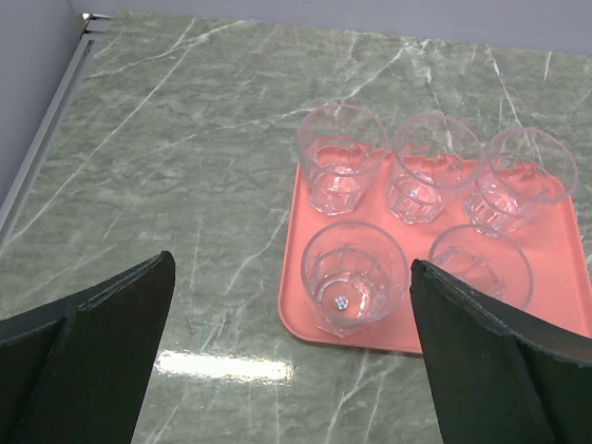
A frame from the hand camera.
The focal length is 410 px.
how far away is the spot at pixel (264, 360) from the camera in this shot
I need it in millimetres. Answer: Roughly 373 millimetres
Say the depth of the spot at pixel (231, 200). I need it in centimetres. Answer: Roughly 44.8 centimetres
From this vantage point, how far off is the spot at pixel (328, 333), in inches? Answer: Roughly 15.1 inches
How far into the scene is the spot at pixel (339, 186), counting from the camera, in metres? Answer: Roughly 0.411 metres
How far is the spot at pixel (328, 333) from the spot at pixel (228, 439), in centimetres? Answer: Roughly 12.2 centimetres
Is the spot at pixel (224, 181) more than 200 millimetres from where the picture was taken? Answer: Yes
